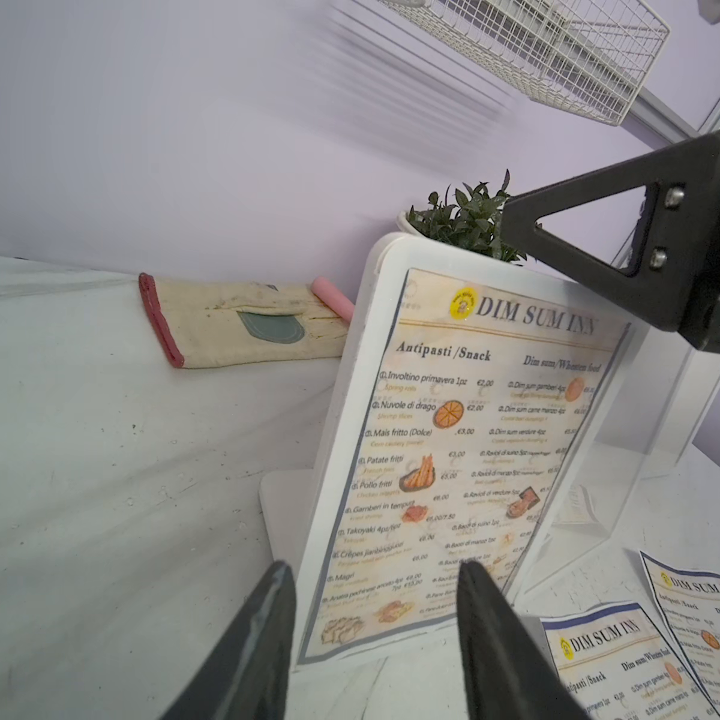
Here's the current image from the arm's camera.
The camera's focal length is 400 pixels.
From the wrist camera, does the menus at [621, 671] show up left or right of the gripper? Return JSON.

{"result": "right"}

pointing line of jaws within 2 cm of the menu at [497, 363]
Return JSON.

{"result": false}

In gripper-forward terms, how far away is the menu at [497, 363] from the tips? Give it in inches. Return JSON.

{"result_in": 3.7}

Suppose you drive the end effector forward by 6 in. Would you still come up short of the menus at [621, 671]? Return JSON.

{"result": false}

